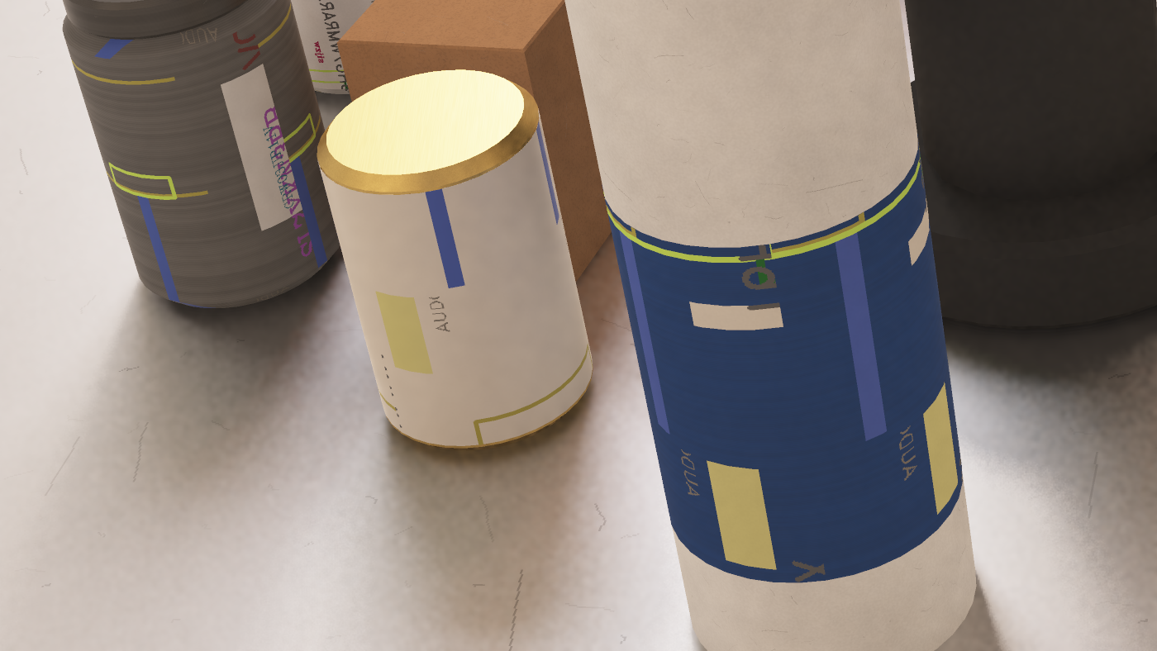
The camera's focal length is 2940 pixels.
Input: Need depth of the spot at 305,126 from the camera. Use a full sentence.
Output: In camera coordinates, the spot at 305,126 has a depth of 1075 mm.
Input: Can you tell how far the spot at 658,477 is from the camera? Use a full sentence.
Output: Relative to the camera, the spot at 658,477 sits at a depth of 960 mm.
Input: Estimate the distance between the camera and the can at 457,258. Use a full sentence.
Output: The range from the camera to the can at 457,258 is 944 mm.
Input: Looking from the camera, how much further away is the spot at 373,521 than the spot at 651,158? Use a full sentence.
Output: The camera's distance to the spot at 373,521 is greater than its distance to the spot at 651,158 by 197 mm.
